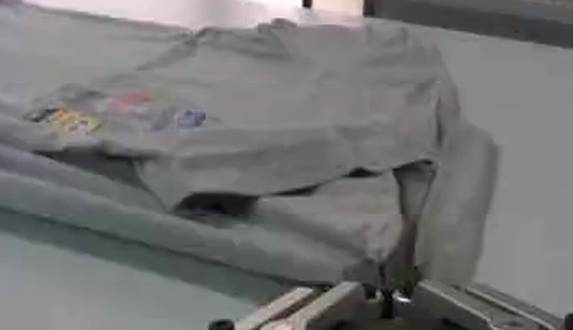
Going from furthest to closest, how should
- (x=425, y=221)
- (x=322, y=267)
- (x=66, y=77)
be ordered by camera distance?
(x=66, y=77), (x=425, y=221), (x=322, y=267)

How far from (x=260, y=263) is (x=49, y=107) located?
0.757 feet

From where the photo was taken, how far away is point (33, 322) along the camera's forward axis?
0.24 metres

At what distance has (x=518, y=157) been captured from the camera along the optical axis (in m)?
0.36

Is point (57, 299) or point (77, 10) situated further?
point (77, 10)

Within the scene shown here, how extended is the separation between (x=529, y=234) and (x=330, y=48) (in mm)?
297

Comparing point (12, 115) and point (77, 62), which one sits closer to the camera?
point (12, 115)

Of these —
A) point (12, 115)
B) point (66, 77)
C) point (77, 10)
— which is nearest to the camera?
point (12, 115)

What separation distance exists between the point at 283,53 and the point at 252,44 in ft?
0.11

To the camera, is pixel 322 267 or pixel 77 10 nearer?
pixel 322 267

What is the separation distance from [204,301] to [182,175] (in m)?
0.10

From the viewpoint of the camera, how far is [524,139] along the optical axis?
38.3 centimetres

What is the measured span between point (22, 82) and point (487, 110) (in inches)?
14.88

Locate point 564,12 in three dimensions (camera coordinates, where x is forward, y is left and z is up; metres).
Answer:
(0.999, -0.550, 0.303)

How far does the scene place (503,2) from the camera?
1.04m

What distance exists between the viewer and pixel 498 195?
12.64 inches

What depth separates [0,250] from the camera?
0.29m

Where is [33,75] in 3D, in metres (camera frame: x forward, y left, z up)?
(0.480, 0.205, 0.073)

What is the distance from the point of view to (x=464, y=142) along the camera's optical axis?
0.37 metres

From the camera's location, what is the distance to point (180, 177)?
0.32 meters

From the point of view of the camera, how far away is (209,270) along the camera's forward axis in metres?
0.27

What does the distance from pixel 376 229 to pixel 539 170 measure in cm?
14.5

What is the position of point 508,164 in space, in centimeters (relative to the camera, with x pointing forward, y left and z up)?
(35.3, -15.2, 0.0)
